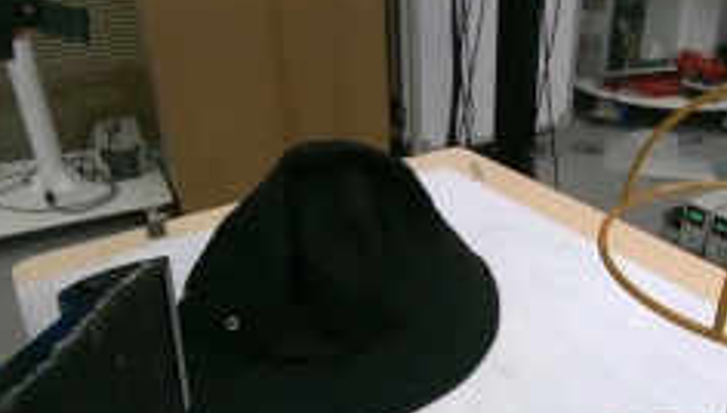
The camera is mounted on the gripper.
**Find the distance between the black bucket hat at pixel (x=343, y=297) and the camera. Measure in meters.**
roughly 0.482 m

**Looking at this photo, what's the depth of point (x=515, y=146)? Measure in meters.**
roughly 1.708 m

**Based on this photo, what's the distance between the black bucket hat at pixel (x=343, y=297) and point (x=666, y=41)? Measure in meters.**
roughly 3.221 m

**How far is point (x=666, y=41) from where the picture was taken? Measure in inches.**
roughly 126.0 in

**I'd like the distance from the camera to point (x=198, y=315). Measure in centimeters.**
roughly 48.5 cm

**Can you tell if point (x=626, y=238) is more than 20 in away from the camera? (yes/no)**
yes

